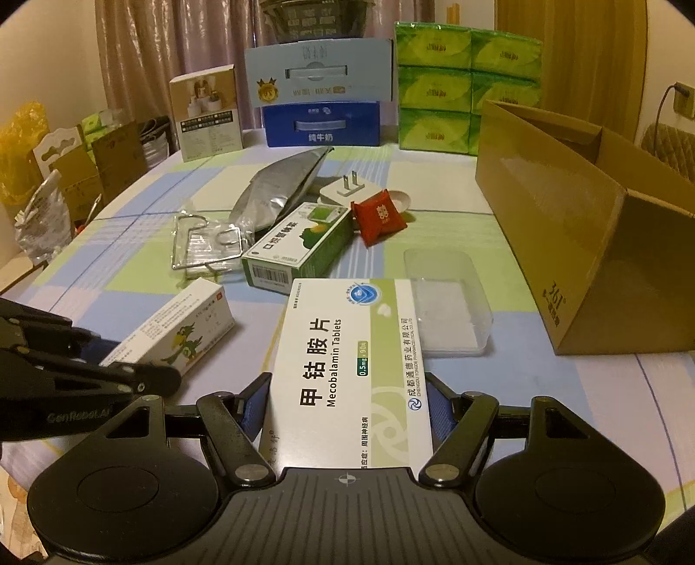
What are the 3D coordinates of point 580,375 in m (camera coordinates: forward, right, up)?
(0.184, 0.167, -0.053)

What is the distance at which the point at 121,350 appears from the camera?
16.1cm

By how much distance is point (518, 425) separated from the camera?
0.08 m

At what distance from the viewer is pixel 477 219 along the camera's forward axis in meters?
0.35

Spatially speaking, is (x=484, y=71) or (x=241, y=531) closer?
(x=241, y=531)

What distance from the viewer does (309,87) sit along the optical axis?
0.49 m

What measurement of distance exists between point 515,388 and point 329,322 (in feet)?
0.43

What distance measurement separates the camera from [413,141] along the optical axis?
52.7cm

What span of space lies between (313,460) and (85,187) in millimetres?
1322

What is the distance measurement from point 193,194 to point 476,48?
521 millimetres

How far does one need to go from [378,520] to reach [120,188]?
1.42 metres

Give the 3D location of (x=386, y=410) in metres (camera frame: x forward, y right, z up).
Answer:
(0.114, 0.014, -0.040)

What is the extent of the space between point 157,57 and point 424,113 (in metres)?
1.58

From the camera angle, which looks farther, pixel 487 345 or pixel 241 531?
pixel 487 345

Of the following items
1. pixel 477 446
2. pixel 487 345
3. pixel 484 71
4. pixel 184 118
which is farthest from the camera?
pixel 184 118

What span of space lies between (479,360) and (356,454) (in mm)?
133

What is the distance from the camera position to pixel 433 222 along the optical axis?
34.4 cm

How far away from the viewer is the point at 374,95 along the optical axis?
1.620ft

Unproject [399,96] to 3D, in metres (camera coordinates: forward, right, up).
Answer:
(0.476, 0.090, 0.352)

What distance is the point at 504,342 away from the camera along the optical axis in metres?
0.21

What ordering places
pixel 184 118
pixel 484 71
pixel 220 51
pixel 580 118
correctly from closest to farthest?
pixel 484 71
pixel 184 118
pixel 580 118
pixel 220 51

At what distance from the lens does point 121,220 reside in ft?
1.32
